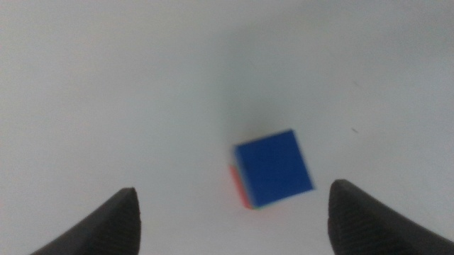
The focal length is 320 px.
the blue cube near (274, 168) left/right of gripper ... Right
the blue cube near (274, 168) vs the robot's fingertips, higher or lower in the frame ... Higher
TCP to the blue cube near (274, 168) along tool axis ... 137 millimeters
